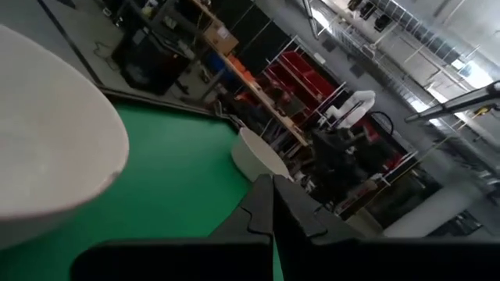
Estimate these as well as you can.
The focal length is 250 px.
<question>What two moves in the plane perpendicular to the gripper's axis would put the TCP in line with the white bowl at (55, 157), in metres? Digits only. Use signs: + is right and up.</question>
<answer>[-0.19, -0.03]</answer>
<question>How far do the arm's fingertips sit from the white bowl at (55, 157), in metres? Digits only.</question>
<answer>0.22</answer>
